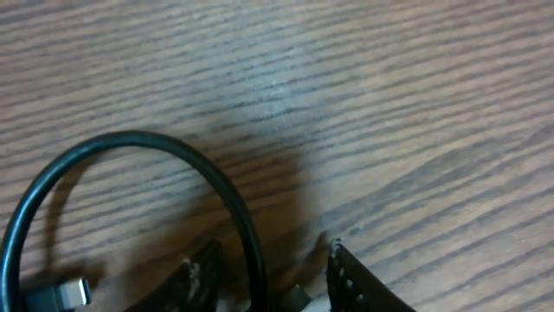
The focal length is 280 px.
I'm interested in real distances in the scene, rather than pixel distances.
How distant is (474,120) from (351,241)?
67mm

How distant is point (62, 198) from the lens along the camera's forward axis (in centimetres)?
9.5

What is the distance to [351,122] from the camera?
104 millimetres

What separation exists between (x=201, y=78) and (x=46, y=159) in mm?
59

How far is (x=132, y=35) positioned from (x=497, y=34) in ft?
0.453

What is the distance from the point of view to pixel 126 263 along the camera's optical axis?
3.80 inches

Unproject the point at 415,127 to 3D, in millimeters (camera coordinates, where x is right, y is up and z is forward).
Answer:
(52, 11, 106)

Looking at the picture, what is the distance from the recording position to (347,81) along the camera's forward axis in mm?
104

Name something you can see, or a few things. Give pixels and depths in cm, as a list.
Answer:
- small plug [74,290]: 8.9 cm

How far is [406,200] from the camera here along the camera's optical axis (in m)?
0.106

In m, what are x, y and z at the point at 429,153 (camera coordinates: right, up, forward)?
(0.058, 0.001, 0.107)

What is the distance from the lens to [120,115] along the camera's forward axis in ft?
0.318

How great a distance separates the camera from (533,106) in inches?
4.36

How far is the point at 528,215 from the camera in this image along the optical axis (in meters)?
0.110

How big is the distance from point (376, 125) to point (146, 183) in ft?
0.279
